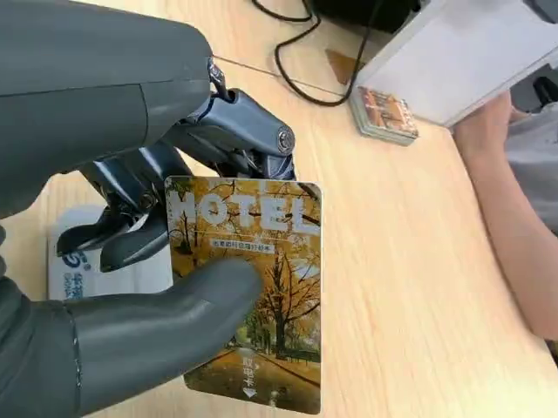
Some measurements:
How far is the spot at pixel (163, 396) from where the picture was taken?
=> 18.8 cm
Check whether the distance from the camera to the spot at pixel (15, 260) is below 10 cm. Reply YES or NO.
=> NO
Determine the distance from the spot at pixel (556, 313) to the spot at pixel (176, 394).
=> 38.6 cm
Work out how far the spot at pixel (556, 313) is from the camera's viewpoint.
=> 38.5 cm
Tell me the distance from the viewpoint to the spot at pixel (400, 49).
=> 36.7 cm
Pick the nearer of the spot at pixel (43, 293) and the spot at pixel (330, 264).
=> the spot at pixel (43, 293)
